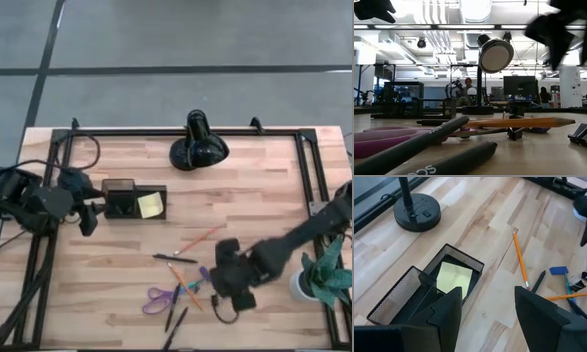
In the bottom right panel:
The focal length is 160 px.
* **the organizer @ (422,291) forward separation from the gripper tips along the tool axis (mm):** 213
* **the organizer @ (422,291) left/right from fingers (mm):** left by 127
